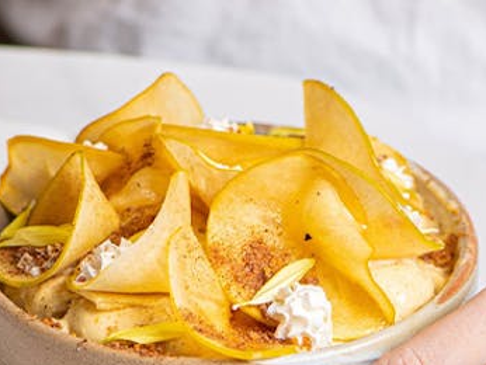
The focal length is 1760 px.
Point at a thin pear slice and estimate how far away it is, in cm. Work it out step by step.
Location: (294, 233)
Endpoints: (225, 188), (393, 310)
Size in the image = sqrt((393 - 225)**2 + (310 - 188)**2) = 208 px
Physical size ~ 6.2 cm
Depth = focal length * physical size / size in the image = 1760 * 6.2 / 208 = 52.5 cm
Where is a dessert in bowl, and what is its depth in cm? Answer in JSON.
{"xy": [208, 268], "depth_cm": 51.5}
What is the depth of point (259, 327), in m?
0.52
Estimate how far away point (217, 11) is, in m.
0.87
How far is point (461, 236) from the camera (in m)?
0.56
